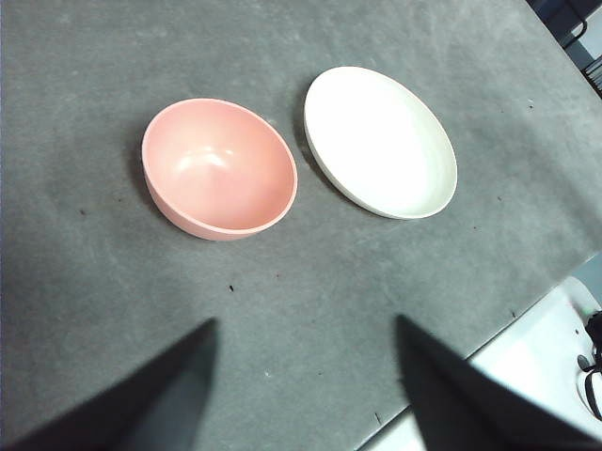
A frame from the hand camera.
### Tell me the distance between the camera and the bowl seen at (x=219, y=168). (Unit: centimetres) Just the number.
37.9

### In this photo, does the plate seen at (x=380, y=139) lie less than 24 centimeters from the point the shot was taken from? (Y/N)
N

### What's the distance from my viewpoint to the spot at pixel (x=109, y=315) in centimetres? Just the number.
29.5

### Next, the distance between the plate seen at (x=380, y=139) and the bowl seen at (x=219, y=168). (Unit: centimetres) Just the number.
21.4

